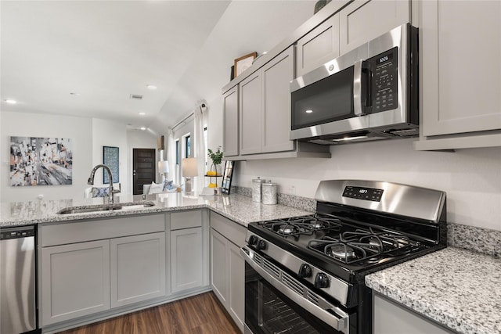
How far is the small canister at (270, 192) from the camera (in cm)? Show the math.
Edge pixels: (269, 180), (268, 204)
Physical span ≈ 22.1 cm
Span in the image = √((269 - 268)² + (204 - 180)²) = 24 px
Focal length ≈ 240 px
Distance = focal length × physical span / span in the image = 240 × 22.1 / 24 = 221.0 cm
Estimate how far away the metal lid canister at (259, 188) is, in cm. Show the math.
Edge pixels: (259, 176), (255, 202)
Physical span ≈ 25.3 cm
Span in the image = √((259 - 255)² + (202 - 176)²) = 26 px
Distance = focal length × physical span / span in the image = 240 × 25.3 / 26 = 233.5 cm
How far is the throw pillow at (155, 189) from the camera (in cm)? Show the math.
Edge pixels: (149, 188), (163, 188)
Physical span ≈ 33.1 cm
Span in the image = 163 - 149 = 14 px
Distance = focal length × physical span / span in the image = 240 × 33.1 / 14 = 567.4 cm
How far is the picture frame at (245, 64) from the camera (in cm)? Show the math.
Edge pixels: (233, 71), (257, 52)
Physical span ≈ 32.3 cm
Span in the image = √((257 - 233)² + (71 - 52)²) = 31 px
Distance = focal length × physical span / span in the image = 240 × 32.3 / 31 = 250.1 cm
